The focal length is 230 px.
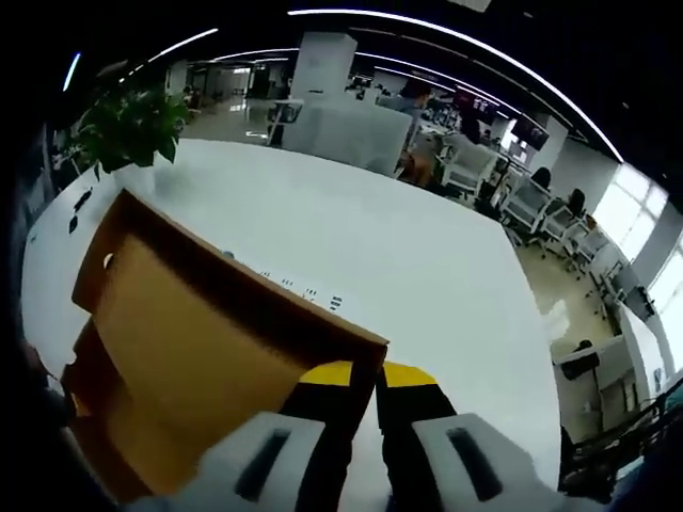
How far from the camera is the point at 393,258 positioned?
45.1cm

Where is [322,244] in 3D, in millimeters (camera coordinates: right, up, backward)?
(-67, 30, -434)

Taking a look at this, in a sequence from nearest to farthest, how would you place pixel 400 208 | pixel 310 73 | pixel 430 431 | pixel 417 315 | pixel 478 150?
pixel 430 431
pixel 417 315
pixel 400 208
pixel 478 150
pixel 310 73

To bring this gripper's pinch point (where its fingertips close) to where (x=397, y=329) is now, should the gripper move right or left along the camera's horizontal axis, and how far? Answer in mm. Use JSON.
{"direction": "right", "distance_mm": 51}

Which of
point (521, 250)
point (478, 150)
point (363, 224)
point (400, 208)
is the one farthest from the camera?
point (521, 250)

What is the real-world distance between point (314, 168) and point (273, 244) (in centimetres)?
40.9

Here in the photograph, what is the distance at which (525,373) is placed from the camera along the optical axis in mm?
298

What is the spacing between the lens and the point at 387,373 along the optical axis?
92 mm

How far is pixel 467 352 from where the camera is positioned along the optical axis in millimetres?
321

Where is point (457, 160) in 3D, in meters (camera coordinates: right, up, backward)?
(1.033, 1.030, -2.006)

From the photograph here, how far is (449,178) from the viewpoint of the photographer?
2.13 m

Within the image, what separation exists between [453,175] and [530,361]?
7.258 feet

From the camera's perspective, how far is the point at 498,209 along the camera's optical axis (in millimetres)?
2595

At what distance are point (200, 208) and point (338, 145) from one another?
1.929 feet

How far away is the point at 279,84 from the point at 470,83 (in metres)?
4.17

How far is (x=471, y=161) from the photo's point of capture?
201.5 centimetres

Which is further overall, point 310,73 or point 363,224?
point 310,73

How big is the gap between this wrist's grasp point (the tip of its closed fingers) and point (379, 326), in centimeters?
20.8

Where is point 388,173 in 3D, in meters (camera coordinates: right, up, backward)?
(0.123, 0.337, -0.826)

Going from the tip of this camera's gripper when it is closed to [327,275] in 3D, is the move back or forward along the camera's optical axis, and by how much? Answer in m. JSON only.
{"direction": "forward", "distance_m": 0.254}

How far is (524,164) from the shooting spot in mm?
2407

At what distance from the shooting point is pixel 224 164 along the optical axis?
2.040ft

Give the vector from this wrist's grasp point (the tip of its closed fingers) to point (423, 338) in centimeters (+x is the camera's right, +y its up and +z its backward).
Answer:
(9.2, -6.8, -20.1)

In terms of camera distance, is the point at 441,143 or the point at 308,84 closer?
the point at 441,143

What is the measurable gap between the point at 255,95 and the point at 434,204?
5325 mm

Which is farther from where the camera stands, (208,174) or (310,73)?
(310,73)

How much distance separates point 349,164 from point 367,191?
0.26 meters
